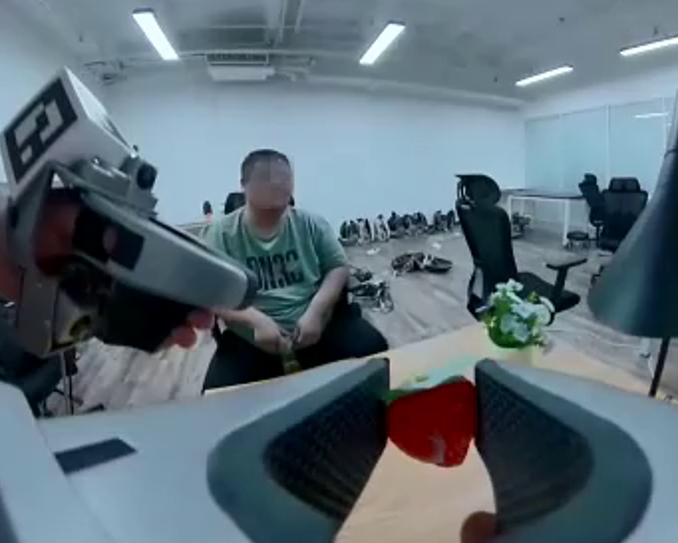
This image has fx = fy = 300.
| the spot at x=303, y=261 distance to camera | 1.24 metres |
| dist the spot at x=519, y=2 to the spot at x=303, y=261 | 4.47 metres |
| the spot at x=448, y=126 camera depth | 5.01 metres |
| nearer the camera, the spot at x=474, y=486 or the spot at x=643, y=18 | the spot at x=474, y=486 |
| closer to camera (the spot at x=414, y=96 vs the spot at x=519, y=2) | the spot at x=519, y=2 |
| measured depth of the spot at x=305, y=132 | 4.75 metres |
